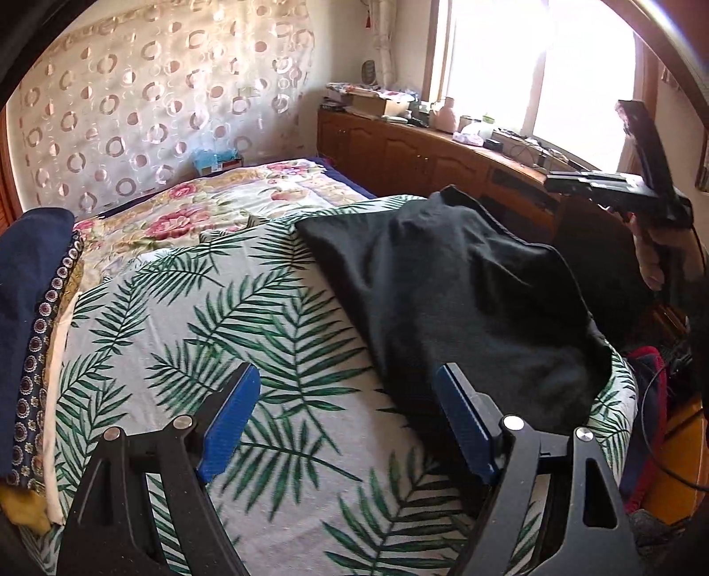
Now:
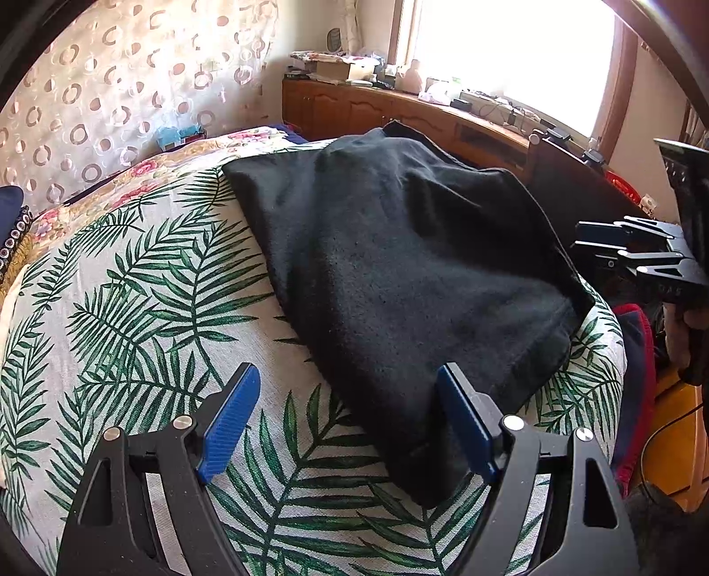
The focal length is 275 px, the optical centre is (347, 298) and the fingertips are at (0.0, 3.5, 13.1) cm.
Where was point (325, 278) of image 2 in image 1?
[413, 355]
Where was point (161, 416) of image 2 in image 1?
[278, 475]
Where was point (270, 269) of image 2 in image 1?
[363, 343]
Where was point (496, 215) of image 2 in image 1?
[542, 292]
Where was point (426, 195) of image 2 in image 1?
[488, 277]
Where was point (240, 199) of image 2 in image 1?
[321, 264]
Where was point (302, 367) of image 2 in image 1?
[400, 431]
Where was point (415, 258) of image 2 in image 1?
[482, 336]
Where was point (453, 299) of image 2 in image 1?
[510, 374]
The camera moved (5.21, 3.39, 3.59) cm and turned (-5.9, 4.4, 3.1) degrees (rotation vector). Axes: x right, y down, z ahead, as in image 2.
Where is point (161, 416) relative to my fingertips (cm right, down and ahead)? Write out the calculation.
In image 1: (278, 475)
Lens distortion: too large to triangulate
Depth ≈ 11.3 cm
Right of the camera ≈ -10.0 cm
Down from the camera ≈ 6.3 cm
Offset = (right, down, depth) − fingertips = (-10.0, 6.3, 11.3) − (0.0, 3.5, 13.1) = (-10.0, 2.8, -1.8) cm
Is that point where the fingertips would close? no
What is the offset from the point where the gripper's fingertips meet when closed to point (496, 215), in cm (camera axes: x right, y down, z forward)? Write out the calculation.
In image 1: (542, 292)
Lens distortion: too large to triangulate
Depth ≈ 20.6 cm
Right of the camera ≈ 13.0 cm
Down from the camera ≈ -7.3 cm
Offset = (right, down, depth) − fingertips = (13.0, -7.3, 20.6) − (0.0, 3.5, 13.1) = (13.0, -10.8, 7.5) cm
Is that point where the fingertips would close? no
